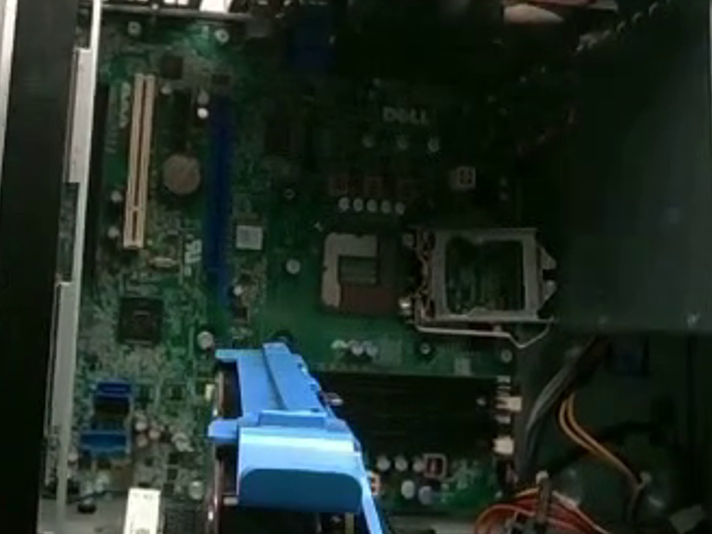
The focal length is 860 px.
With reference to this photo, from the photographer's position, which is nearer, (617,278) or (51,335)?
(51,335)

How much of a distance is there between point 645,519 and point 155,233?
0.971 ft

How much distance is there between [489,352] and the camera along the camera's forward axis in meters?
0.461

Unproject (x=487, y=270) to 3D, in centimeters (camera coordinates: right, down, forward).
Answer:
(6.6, 0.1, 45.6)

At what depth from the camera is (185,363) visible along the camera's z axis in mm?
416

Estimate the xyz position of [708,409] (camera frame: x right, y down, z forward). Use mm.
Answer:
(184, 74, 488)

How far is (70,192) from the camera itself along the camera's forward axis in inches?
10.42

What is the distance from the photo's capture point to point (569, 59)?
0.445 m

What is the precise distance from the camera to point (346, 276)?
0.443 metres

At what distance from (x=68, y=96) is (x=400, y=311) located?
23.3cm

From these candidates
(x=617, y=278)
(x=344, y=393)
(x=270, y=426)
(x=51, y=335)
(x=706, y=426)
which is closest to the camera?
(x=270, y=426)

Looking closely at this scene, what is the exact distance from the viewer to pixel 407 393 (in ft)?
1.453

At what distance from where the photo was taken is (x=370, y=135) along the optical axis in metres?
0.443

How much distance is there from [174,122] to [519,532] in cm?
26.4

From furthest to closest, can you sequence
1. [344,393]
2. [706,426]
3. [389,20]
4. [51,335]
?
[706,426]
[344,393]
[389,20]
[51,335]

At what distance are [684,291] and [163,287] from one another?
22.9cm

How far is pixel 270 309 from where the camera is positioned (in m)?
0.430

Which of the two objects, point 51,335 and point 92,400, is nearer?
point 51,335

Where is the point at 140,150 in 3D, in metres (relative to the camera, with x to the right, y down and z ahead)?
(-0.105, -0.056, 0.405)

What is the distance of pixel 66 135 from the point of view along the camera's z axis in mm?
257

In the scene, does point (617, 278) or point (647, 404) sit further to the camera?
point (647, 404)

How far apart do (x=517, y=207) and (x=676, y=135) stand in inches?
4.53
